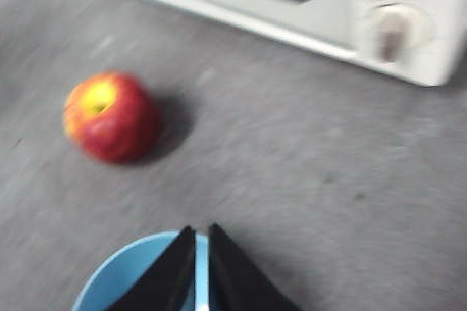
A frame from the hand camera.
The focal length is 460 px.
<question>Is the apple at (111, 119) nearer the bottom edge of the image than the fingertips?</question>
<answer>no</answer>
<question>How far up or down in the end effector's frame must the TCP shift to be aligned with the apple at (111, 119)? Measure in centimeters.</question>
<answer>4.5 centimetres down</answer>
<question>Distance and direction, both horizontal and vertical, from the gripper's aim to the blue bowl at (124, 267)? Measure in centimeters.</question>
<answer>4.9 centimetres to the left, 11.8 centimetres down</answer>
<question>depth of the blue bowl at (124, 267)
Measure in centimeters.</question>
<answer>29.5 centimetres</answer>
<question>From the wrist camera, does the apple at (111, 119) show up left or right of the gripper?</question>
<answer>left</answer>
